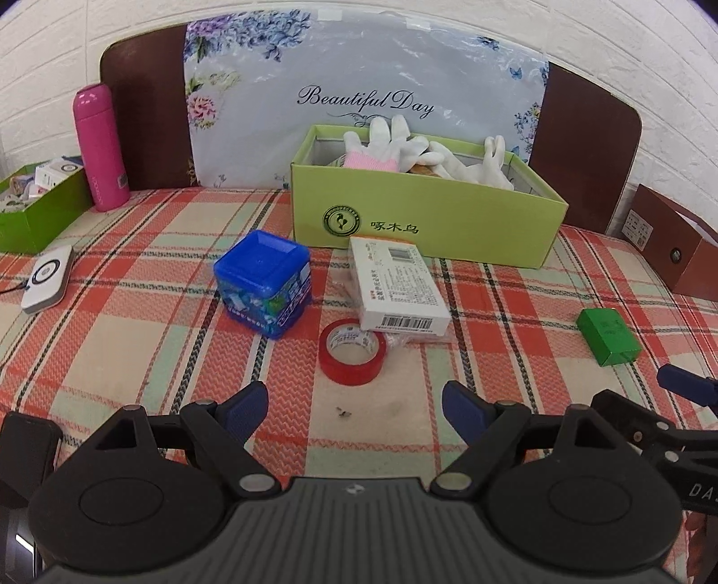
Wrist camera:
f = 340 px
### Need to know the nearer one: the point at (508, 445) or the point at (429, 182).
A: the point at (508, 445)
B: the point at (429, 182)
A

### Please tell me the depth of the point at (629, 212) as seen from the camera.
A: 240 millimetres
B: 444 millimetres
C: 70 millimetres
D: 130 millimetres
B

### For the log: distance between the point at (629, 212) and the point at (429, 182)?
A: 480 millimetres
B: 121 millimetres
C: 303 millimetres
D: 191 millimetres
A

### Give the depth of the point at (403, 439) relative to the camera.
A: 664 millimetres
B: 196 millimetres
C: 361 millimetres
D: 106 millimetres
B

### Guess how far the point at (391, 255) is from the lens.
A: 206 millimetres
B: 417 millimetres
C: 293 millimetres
C

